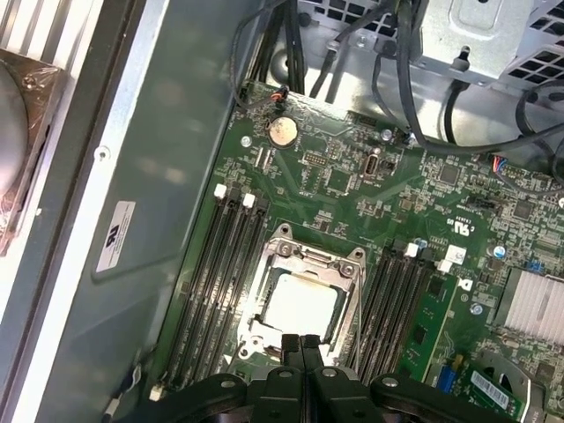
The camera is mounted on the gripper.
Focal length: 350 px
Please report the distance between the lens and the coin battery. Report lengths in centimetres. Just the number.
24.6

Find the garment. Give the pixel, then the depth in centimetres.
no garment in view

